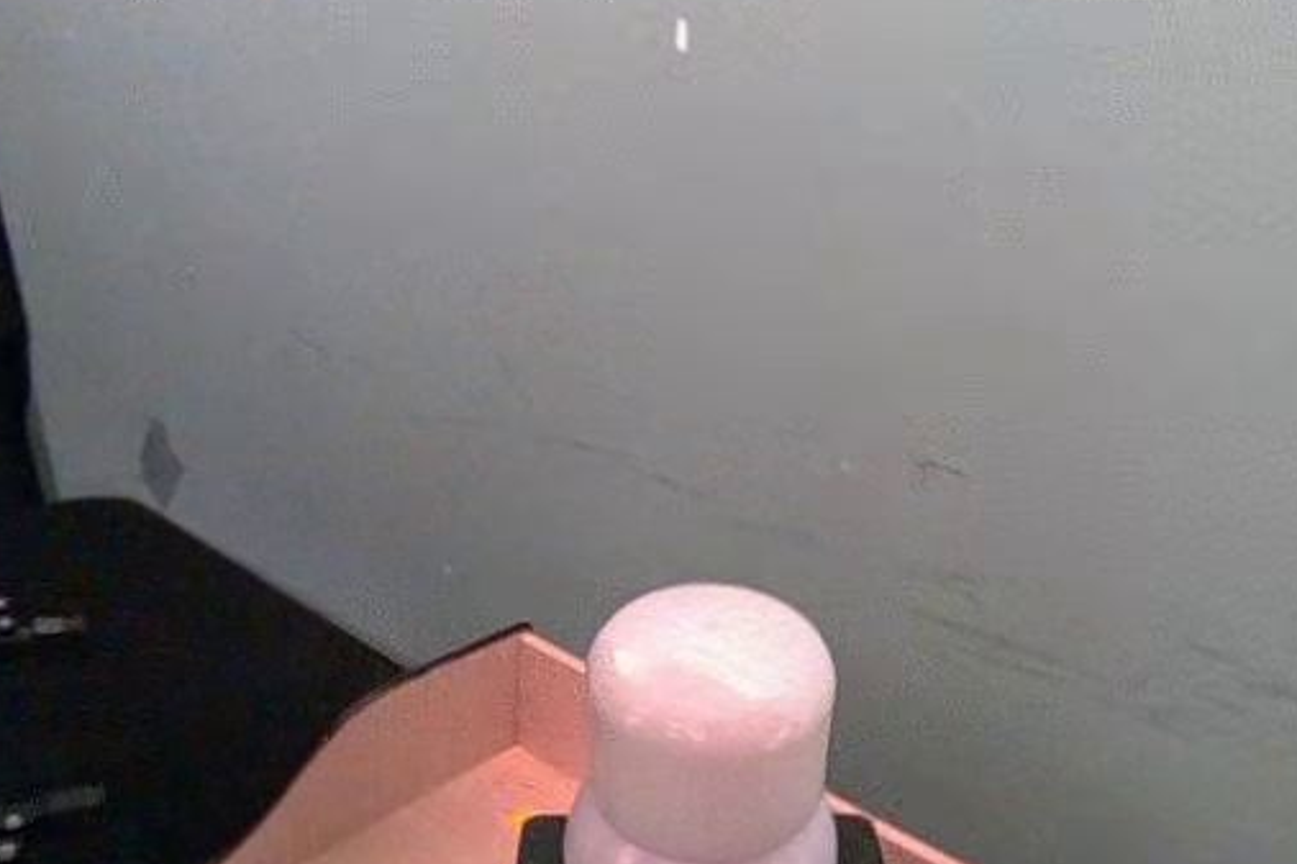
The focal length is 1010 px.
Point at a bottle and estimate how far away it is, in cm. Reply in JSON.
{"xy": [698, 837], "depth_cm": 13.0}
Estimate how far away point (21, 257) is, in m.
0.835
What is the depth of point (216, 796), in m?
0.509
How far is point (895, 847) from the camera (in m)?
0.310
